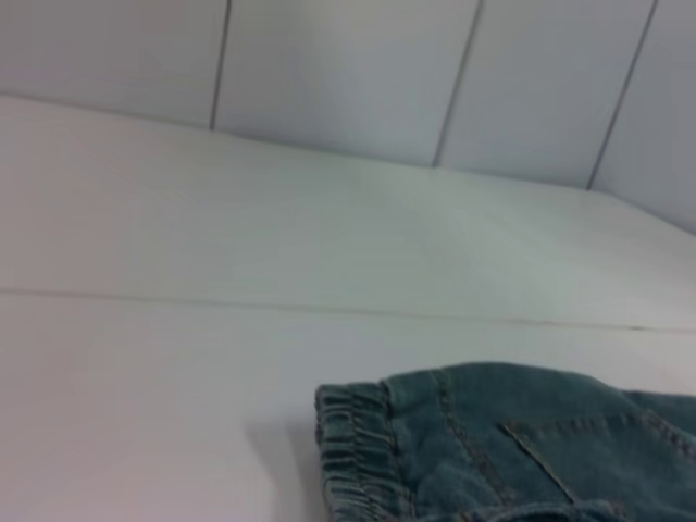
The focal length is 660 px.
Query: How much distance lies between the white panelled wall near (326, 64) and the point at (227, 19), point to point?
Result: 15.9 cm
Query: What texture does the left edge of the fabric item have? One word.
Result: Ribbed
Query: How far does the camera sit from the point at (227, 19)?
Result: 91.9 cm
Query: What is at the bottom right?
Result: It is a blue-green denim garment with visible stitching.
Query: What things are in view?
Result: A denim garment, a white surface and a pale panelled wall are in view.
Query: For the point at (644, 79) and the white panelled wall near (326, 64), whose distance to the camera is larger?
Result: The point at (644, 79)
